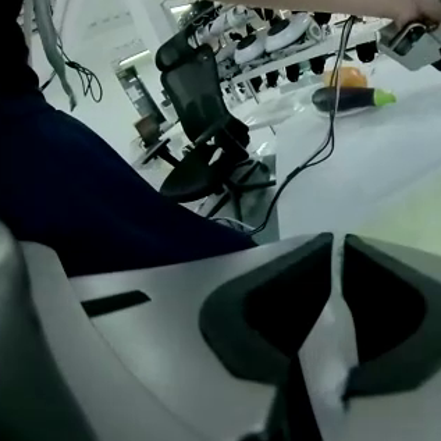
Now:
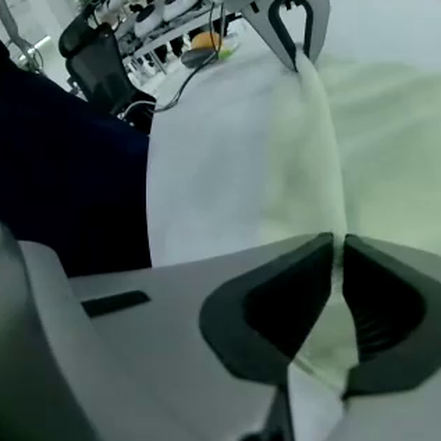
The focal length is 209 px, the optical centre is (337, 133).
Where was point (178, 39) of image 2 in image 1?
[276, 72]
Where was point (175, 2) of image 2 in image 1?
[279, 34]
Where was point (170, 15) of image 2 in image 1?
[272, 47]
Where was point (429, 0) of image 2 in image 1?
out of view
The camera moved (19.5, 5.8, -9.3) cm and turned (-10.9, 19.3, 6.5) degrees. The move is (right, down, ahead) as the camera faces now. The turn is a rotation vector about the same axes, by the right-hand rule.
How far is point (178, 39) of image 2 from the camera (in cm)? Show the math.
In image 1: (276, 72)
Lens distortion: too large to triangulate
Estimated depth: about 157.1 cm
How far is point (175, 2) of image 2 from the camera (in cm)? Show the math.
In image 1: (279, 34)
Lens distortion: too large to triangulate
Estimated depth: about 95.8 cm
